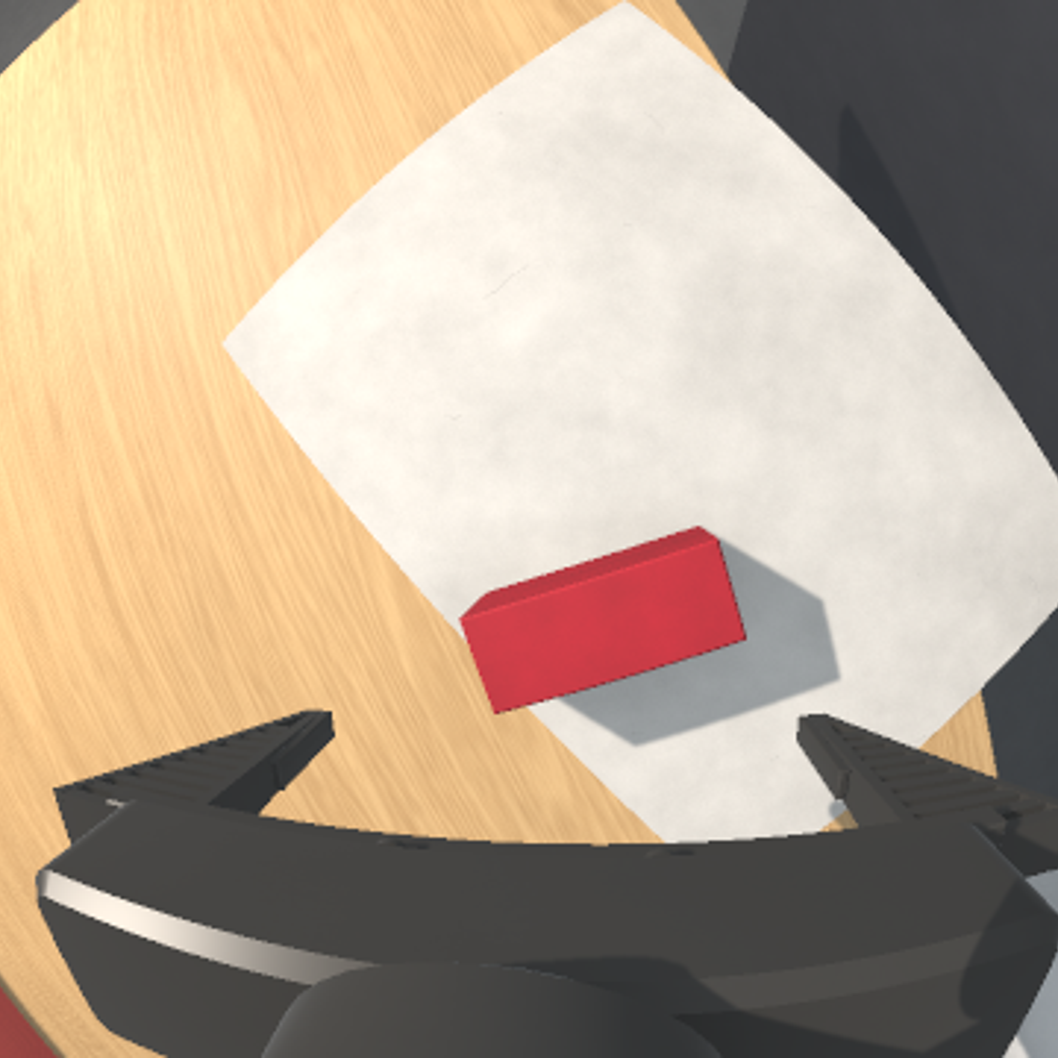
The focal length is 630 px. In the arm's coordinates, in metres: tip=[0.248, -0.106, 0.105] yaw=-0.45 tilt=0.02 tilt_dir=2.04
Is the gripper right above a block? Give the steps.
Block: pixel (603, 621)
Spot straight below the gripper: (583, 618)
Gap right in the image ≈ 0.008 m
Gap up in the image ≈ -0.001 m
Image right, in the arm's axes = (cos(yaw), sin(yaw)) = (cos(-0.45), sin(-0.45)) = (0.900, -0.435)
Image up, in the arm's axes = (-sin(yaw), cos(yaw)) = (0.435, 0.900)
Move = gap right × image right + gap up × image up = 0.008 × (0.900, -0.435) + (-0.001) × (0.435, 0.900) = (0.007, -0.004) m
Target = tip + move = (0.248, -0.106) + (0.007, -0.004) = (0.255, -0.110) m
Distance to move = √(0.007² + (-0.004)²) = 0.008 m
Lined up (within 0.02 m)? 0.008 < 0.02, so yes
